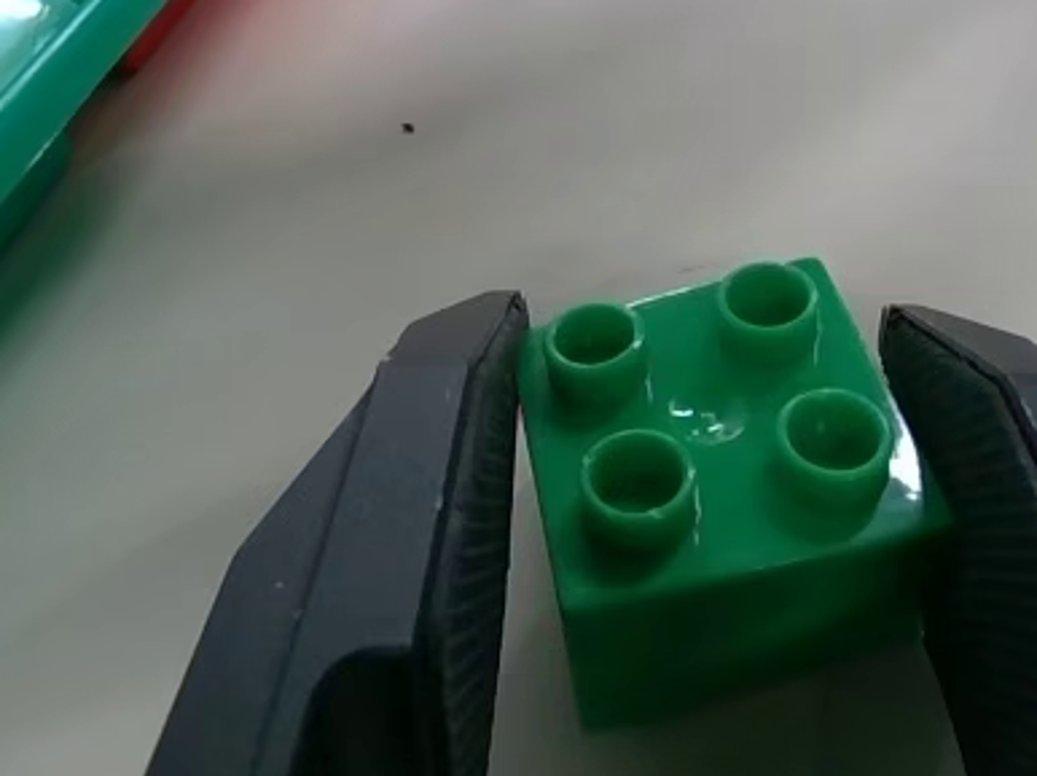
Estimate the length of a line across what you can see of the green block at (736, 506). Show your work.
Real span ~ 3.7 cm
Endpoints: (684, 288), (778, 677)
Apparent span = sqrt((778 - 684)**2 + (677 - 288)**2) = 400 px
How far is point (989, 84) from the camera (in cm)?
15.4
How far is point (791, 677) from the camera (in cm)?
8.8
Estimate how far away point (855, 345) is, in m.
0.10
